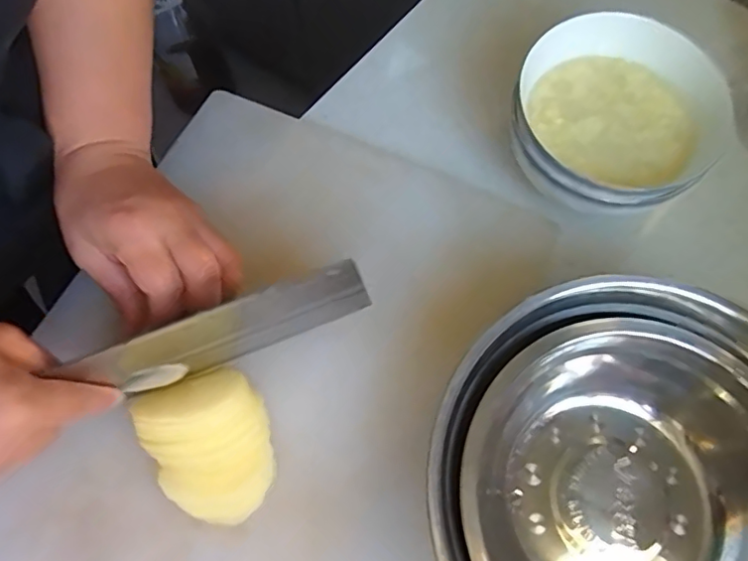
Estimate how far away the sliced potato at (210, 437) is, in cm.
36.1
